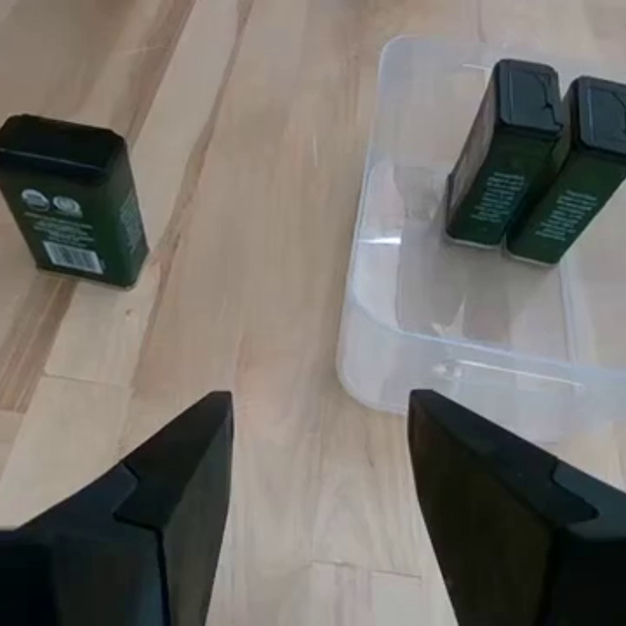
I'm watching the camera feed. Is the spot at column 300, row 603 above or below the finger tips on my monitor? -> below
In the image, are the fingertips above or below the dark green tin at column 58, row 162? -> below
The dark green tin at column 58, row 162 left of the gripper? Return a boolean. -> true
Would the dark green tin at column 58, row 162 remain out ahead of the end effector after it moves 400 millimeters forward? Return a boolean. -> false
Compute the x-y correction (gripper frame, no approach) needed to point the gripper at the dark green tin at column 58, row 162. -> left: 100 millimeters, then up: 32 millimeters
